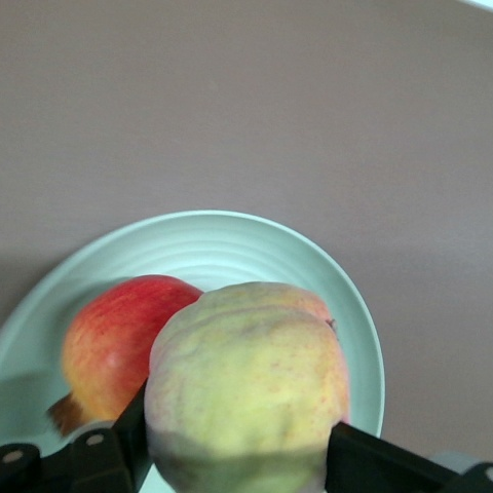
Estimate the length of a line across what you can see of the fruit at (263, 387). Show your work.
Physical size ~ 6.4 cm
Edges: (146, 387), (347, 387)
Size in the image = 347 - 146 = 201 px
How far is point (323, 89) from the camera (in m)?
0.296
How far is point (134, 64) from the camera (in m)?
0.242
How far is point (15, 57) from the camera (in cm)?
21.7
